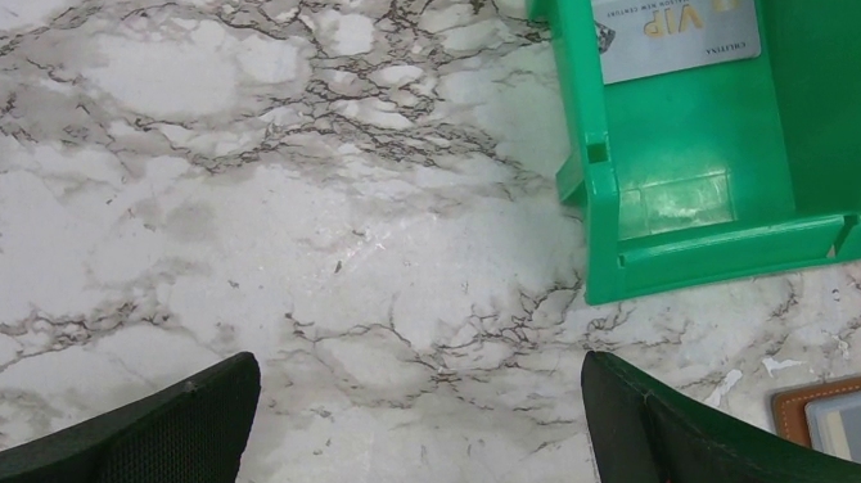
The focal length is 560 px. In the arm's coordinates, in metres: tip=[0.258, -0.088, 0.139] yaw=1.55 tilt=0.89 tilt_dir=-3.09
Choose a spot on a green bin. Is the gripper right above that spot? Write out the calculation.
Green bin: pixel (743, 168)
Spot straight below the gripper: (450, 335)
Offset right in the image ≈ 0.140 m
Offset up in the image ≈ 0.080 m
Image right, in the arm's axes = (cos(yaw), sin(yaw)) = (cos(1.55), sin(1.55)) = (0.021, 1.000)
Image up, in the arm's axes = (-sin(yaw), cos(yaw)) = (-1.000, 0.021)
Move = offset right · image right + offset up · image up = 0.140 · (0.021, 1.000) + 0.080 · (-1.000, 0.021) = (-0.077, 0.142) m
Goal = tip + move = (0.258, -0.088) + (-0.077, 0.142) = (0.181, 0.054) m
Length of the move = √((-0.077)² + 0.142²) = 0.162 m
Lined up (within 0.02 m)? 0.162 ≥ 0.02, so no
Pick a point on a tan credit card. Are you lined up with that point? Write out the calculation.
Tan credit card: pixel (679, 25)
Spot straight below the gripper: (450, 335)
Offset right in the image ≈ 0.109 m
Offset up in the image ≈ 0.147 m
Image right, in the arm's axes = (cos(yaw), sin(yaw)) = (cos(1.55), sin(1.55)) = (0.021, 1.000)
Image up, in the arm's axes = (-sin(yaw), cos(yaw)) = (-1.000, 0.021)
Move = offset right · image right + offset up · image up = 0.109 · (0.021, 1.000) + 0.147 · (-1.000, 0.021) = (-0.145, 0.112) m
Goal = tip + move = (0.258, -0.088) + (-0.145, 0.112) = (0.113, 0.024) m
Length of the move = √((-0.145)² + 0.112²) = 0.183 m
Lined up (within 0.02 m)? 0.183 ≥ 0.02, so no
